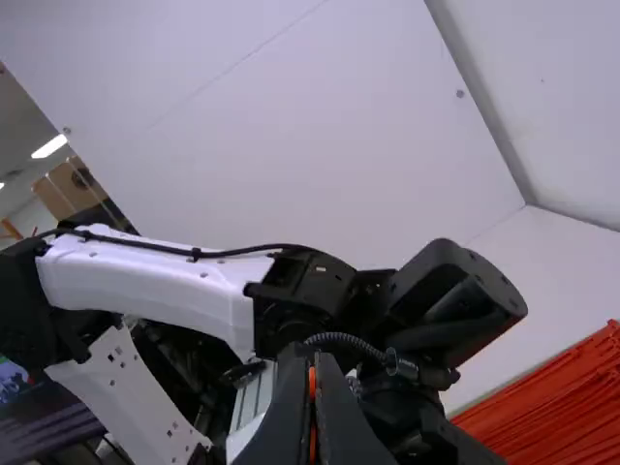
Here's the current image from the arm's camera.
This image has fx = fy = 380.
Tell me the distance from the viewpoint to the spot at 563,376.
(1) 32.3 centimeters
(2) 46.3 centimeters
2
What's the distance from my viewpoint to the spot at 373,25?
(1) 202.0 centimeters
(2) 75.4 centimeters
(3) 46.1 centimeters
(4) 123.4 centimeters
2
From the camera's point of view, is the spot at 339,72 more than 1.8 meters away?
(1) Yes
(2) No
2
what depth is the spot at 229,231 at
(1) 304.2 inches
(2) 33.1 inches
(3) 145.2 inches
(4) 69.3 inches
2
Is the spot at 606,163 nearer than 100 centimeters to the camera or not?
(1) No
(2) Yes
2
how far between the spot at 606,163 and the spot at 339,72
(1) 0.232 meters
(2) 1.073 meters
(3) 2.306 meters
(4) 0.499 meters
4
